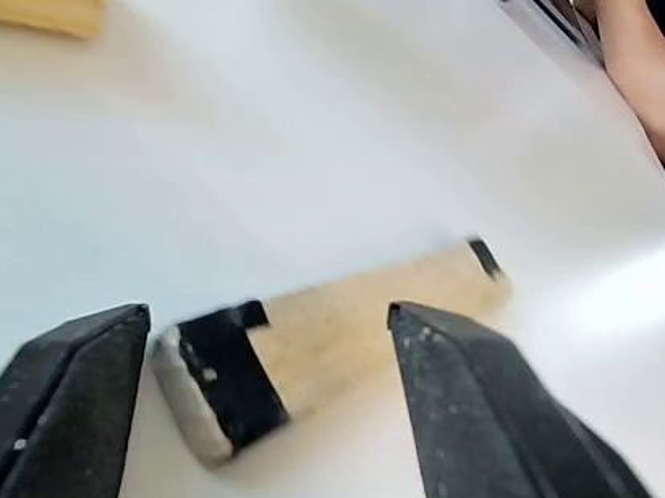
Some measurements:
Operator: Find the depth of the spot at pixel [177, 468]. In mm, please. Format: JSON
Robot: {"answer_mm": 88}
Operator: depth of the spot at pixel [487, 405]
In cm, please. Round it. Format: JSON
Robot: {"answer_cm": 6}
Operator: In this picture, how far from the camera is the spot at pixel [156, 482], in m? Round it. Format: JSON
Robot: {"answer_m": 0.08}
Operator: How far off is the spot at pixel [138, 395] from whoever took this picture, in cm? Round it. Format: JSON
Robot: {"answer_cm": 9}
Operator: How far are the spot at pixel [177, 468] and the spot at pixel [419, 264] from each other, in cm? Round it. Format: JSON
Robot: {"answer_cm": 10}
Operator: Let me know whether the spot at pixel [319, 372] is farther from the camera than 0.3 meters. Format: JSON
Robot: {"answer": false}
